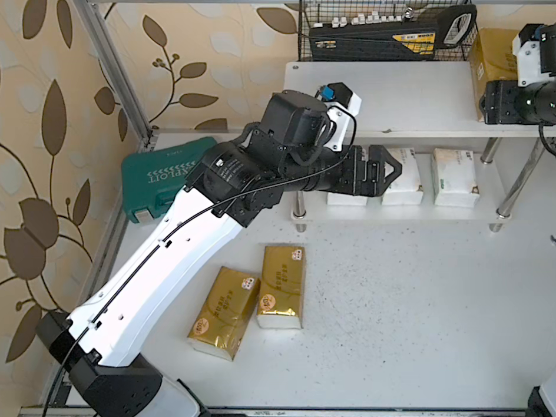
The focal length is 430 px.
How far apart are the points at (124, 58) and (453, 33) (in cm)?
79.1
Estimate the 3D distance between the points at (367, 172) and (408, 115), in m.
0.253
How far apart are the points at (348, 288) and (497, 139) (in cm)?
48.8
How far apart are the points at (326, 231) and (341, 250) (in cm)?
6.0
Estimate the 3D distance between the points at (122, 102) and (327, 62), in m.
0.612
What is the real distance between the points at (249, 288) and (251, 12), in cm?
60.9
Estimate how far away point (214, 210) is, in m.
0.430
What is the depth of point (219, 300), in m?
0.845
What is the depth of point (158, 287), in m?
0.412
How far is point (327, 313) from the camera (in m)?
0.902
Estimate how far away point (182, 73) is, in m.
1.124
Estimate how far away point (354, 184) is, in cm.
55.2
